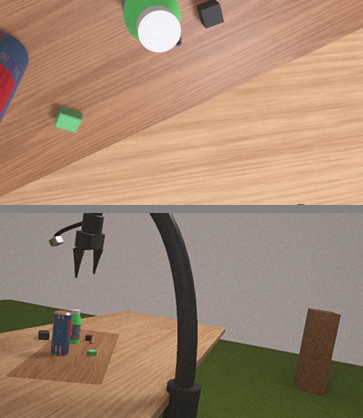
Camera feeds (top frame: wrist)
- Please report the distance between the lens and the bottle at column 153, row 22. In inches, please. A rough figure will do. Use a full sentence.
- The camera sees the bottle at column 153, row 22 at a depth of 9 in.
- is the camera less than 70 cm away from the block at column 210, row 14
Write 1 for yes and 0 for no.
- 1
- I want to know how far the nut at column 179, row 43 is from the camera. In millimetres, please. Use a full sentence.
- The nut at column 179, row 43 has a depth from the camera of 359 mm.
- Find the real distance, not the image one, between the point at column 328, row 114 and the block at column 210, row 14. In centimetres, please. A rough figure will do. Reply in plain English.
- Straight-line distance, the point at column 328, row 114 to the block at column 210, row 14: 25 cm.
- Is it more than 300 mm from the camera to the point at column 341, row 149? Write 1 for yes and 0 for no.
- 1
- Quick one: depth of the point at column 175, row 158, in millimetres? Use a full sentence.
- Along the camera's viewing axis, the point at column 175, row 158 is 447 mm out.
